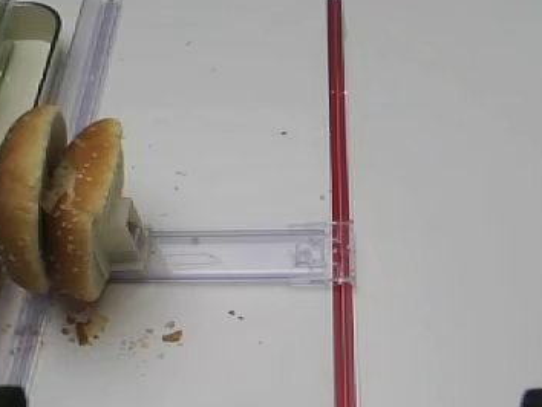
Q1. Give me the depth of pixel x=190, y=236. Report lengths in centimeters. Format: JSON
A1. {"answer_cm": 42.7}

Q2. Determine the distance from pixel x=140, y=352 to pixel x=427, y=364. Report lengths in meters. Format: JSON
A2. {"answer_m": 0.146}

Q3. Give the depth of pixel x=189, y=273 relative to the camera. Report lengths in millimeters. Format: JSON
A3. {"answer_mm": 411}

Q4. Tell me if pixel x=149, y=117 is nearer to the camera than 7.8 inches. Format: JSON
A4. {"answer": false}

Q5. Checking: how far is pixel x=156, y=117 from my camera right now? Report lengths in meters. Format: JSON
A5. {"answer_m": 0.489}

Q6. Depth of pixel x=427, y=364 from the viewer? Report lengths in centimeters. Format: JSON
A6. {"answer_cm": 36.7}

